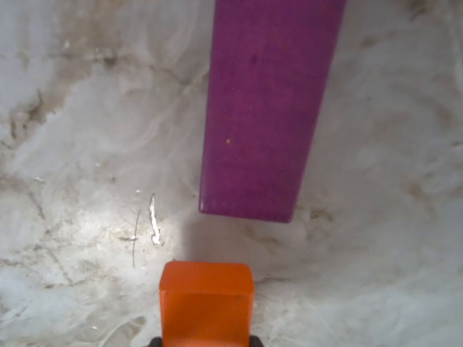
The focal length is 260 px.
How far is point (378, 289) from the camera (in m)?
0.101
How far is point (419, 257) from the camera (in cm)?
9.4
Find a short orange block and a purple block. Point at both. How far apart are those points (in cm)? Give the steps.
Short orange block: at (207, 292), depth ≈ 7.7 cm
Purple block: at (278, 18), depth ≈ 5.8 cm
Difference in the image plane ≈ 6.6 cm
Depth difference = 7.7 − 5.8 = 1.9 cm
Total distance = √(difference in the image plane² + depth difference²) = √(6.6² + 1.9²) = 6.9 cm
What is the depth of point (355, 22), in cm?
6.8
